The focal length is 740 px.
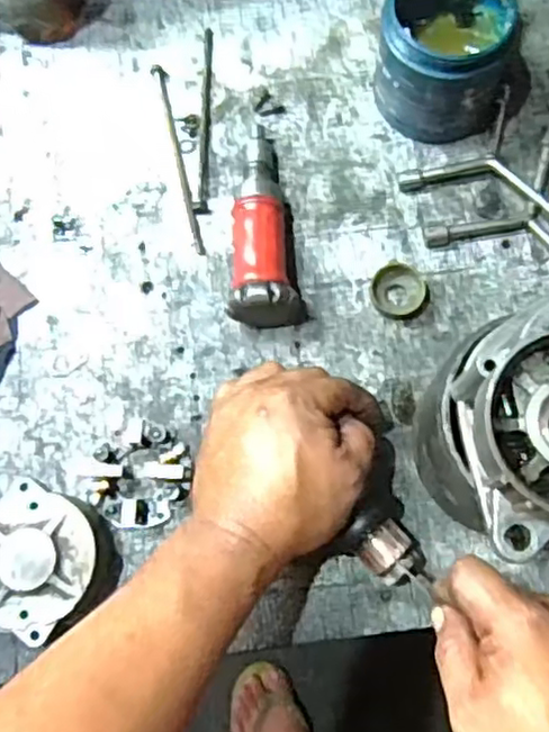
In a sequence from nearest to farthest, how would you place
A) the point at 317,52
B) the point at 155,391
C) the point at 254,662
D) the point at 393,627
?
1. the point at 393,627
2. the point at 155,391
3. the point at 317,52
4. the point at 254,662

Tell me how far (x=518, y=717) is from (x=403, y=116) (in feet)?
1.296

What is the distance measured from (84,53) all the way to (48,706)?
1.586 ft

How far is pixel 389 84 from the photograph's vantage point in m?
0.517

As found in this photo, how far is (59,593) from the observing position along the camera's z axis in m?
0.466

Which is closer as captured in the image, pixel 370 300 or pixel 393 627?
pixel 393 627

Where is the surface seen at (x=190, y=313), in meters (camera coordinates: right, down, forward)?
(-0.061, -0.039, 0.542)

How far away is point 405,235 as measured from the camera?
545 mm

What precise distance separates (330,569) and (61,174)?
354 mm

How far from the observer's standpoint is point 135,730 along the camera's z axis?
0.331 metres

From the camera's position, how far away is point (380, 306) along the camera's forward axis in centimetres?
53.1

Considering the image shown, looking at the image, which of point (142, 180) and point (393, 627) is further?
point (142, 180)

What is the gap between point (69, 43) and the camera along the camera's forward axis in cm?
59.9

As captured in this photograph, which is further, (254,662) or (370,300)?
(254,662)

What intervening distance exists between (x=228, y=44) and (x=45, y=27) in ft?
0.485

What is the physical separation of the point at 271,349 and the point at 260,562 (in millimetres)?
171

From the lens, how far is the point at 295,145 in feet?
1.856

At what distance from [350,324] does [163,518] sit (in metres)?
0.185

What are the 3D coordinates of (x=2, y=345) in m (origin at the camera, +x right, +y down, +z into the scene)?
(-0.194, -0.015, 0.542)

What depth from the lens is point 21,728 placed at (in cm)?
31.7

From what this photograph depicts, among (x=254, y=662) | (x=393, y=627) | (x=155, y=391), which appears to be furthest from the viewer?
(x=254, y=662)

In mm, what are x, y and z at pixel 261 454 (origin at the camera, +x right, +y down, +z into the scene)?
(-7, 49, 422)

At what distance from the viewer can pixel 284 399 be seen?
427 mm
